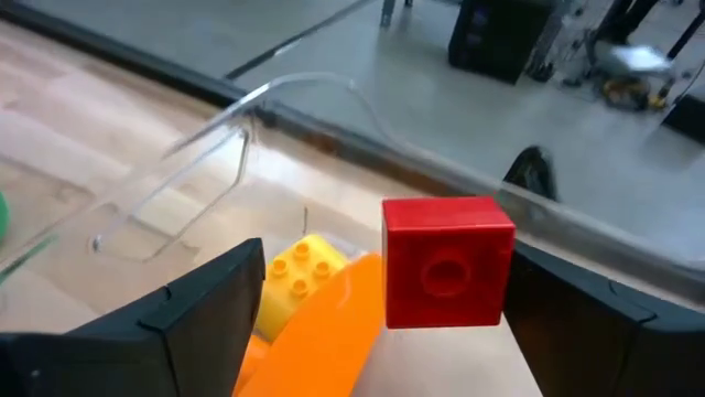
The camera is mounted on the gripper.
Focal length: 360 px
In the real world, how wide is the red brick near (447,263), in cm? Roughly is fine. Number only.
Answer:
3
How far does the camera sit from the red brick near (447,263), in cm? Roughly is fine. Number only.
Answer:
9
